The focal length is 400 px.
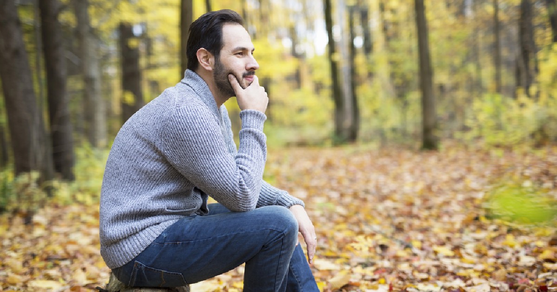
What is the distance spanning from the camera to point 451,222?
4422 mm

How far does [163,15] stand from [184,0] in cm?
485

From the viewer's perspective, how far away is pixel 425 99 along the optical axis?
408 inches

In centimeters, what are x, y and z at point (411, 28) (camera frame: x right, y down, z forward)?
(507, -450, 1541)

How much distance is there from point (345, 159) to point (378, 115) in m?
4.66

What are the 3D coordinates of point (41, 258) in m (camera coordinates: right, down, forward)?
(-2.11, 1.00, 3.58)

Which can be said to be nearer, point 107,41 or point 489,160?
point 489,160

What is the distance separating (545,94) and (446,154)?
2612 mm

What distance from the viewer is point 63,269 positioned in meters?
3.34

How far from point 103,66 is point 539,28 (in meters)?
14.1

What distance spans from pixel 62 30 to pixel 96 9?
46.5 inches

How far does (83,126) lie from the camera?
16562mm

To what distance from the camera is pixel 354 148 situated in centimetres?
1282

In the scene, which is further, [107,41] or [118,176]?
[107,41]

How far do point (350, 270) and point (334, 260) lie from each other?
31cm

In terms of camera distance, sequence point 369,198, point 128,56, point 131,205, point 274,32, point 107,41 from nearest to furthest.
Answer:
1. point 131,205
2. point 369,198
3. point 128,56
4. point 107,41
5. point 274,32

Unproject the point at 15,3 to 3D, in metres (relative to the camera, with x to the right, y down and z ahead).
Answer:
(-3.71, -2.02, 5.68)

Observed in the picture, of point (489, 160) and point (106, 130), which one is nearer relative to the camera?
point (489, 160)

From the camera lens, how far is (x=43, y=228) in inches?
184

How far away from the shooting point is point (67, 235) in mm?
4449

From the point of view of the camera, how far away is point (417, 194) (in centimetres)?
589

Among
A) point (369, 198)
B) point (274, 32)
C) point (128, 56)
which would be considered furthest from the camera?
point (274, 32)

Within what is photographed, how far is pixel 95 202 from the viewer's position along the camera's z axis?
6.18m
